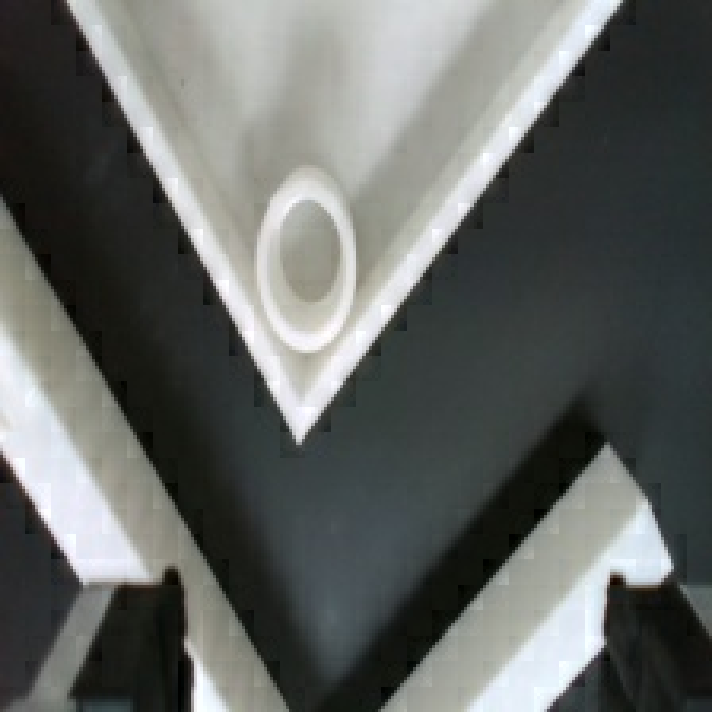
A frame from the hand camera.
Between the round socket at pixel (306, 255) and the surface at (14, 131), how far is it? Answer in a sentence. The surface at (14, 131) and the round socket at pixel (306, 255) are 4.1 inches apart.
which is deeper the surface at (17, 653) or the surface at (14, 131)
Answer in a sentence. Of the two, the surface at (17, 653) and the surface at (14, 131), the farther is the surface at (17, 653).
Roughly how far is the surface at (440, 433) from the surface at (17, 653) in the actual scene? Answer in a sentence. Going straight from the surface at (440, 433) to the surface at (17, 653) covers 7.3 inches.
